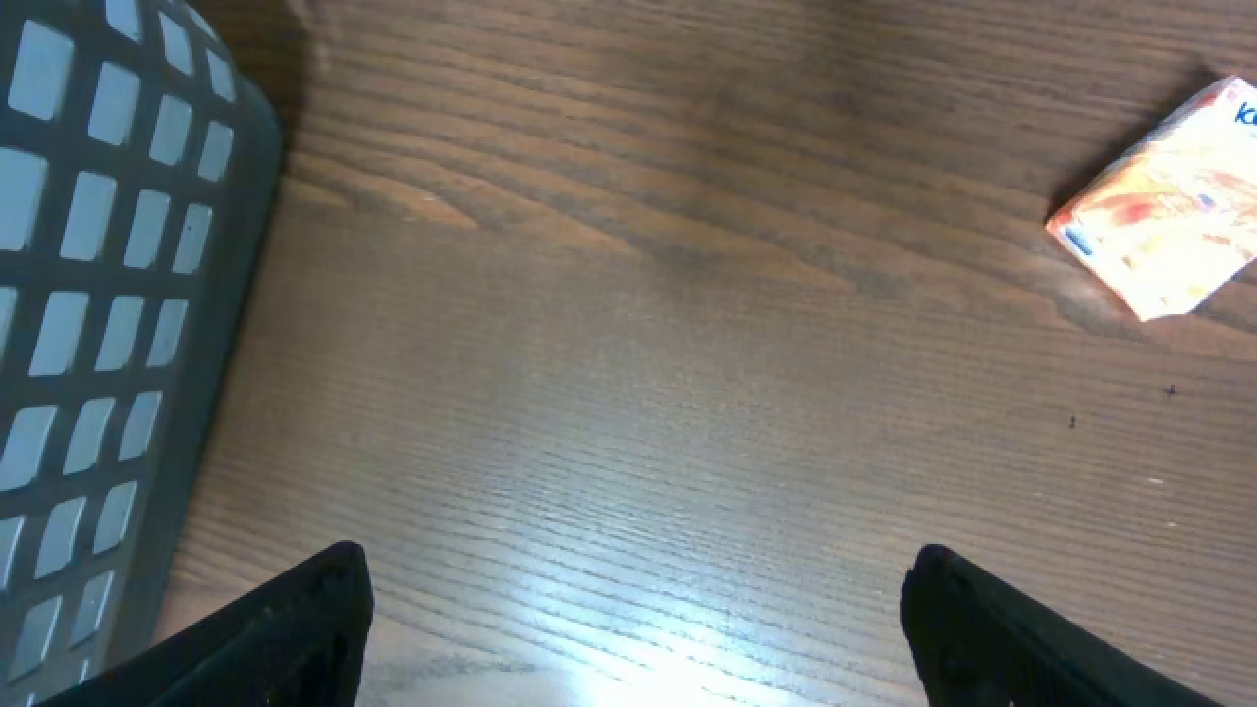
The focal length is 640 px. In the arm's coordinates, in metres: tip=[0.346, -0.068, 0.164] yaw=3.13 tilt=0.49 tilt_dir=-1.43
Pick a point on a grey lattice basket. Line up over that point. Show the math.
Grey lattice basket: at (138, 124)
Going straight down, the gripper lands at: (664, 446)
Error right in the image: about -0.164 m
Error up in the image: about 0.107 m
Image right, in the arm's axes = (cos(yaw), sin(yaw)) = (cos(3.13), sin(3.13)) = (-1.000, 0.012)
Image up, in the arm's axes = (-sin(yaw), cos(yaw)) = (-0.012, -1.000)
Move = error right * image right + error up * image up = -0.164 * (-1.000, 0.012) + 0.107 * (-0.012, -1.000) = (0.163, -0.109) m
Target = tip + move = (0.346, -0.068) + (0.163, -0.109) = (0.509, -0.177) m
Length of the move = sqrt(0.163^2 + (-0.109)^2) = 0.196 m
Lined up before the move (within 0.02 m)? 0.196 >= 0.02, so no
